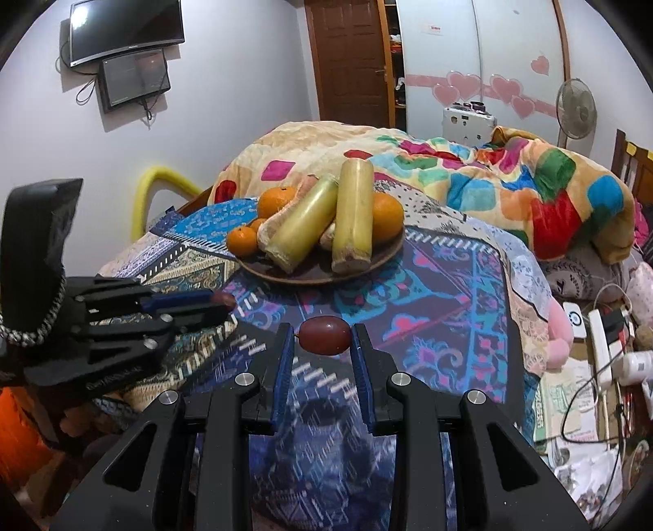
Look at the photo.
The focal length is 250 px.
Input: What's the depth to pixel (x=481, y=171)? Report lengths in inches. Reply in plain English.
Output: Its depth is about 20.6 inches.
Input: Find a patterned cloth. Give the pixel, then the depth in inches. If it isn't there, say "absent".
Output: (x=429, y=286), 8.7 inches
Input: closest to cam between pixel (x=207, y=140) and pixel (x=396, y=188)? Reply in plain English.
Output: Pixel (x=396, y=188) is closer to the camera.
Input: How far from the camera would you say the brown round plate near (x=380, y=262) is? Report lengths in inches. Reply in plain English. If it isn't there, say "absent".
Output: Roughly 8.7 inches from the viewpoint.
